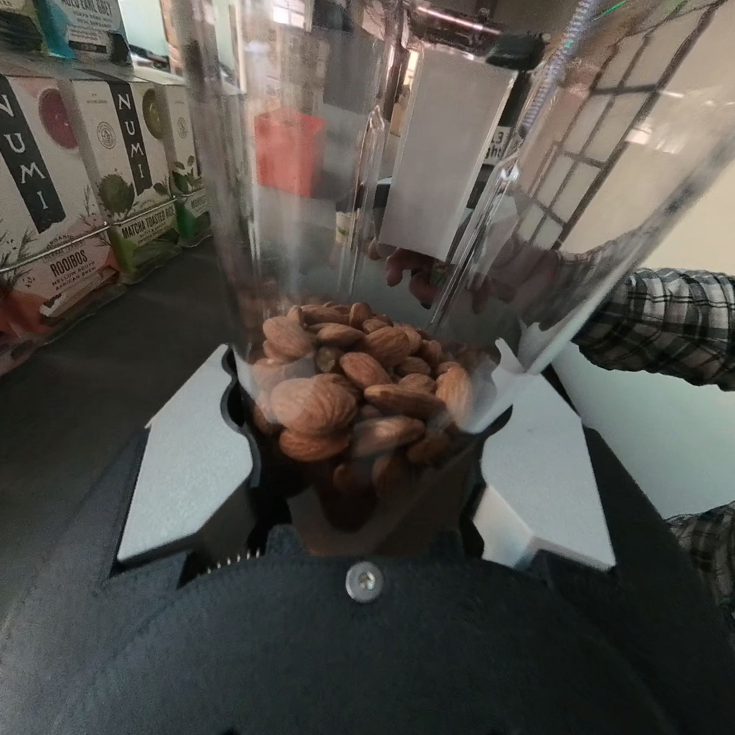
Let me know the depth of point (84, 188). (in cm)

Somewhere near 21.4 centimeters.

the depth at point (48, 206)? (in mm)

193 millimeters.

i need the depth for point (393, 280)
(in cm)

Somewhere near 6.6 centimeters.

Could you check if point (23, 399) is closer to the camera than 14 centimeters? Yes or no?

no

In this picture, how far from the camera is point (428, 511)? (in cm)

I'd estimate 19.5 centimeters.

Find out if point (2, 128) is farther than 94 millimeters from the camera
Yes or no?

yes

